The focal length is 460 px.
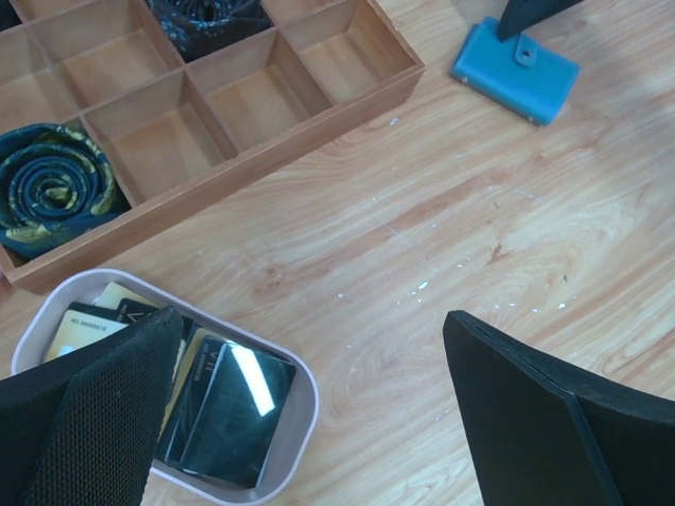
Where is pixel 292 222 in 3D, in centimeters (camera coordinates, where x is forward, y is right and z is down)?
(37.2, -3.7, -2.4)

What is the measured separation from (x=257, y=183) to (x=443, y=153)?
171mm

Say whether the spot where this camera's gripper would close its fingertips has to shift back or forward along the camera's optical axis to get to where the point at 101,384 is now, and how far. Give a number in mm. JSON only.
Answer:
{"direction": "back", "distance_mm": 57}

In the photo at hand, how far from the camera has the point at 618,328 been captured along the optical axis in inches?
15.96

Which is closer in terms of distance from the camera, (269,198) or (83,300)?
(83,300)

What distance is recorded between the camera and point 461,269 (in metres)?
0.390

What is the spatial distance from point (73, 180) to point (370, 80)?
0.265 meters

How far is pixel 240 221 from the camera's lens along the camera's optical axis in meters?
0.363

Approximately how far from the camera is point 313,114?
1.287 ft

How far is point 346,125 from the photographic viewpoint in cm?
38.8

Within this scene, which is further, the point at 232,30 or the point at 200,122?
the point at 200,122

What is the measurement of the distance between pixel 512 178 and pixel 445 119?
8.2 centimetres

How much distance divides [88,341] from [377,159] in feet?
0.882

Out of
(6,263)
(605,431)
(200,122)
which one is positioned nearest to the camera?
(605,431)

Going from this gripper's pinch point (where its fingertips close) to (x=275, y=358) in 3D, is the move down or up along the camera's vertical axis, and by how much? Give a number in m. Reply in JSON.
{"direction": "down", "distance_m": 0.054}

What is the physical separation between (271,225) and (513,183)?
0.225m

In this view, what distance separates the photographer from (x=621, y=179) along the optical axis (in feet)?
1.479

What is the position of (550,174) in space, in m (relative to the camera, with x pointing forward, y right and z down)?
(0.436, 0.198, -0.073)

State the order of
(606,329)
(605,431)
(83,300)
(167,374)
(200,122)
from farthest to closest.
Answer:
1. (606,329)
2. (200,122)
3. (83,300)
4. (167,374)
5. (605,431)

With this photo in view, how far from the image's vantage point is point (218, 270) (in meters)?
0.349

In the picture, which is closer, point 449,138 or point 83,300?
point 83,300

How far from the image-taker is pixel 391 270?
1.240 feet

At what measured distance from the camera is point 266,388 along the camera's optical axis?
311 millimetres

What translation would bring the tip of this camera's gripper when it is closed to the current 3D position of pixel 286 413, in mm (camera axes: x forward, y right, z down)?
(168, -28, 93)

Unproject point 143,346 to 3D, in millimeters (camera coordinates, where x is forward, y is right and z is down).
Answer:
(114, -50, 24)

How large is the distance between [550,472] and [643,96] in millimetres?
531

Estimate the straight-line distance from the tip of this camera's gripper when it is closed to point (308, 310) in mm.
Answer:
208
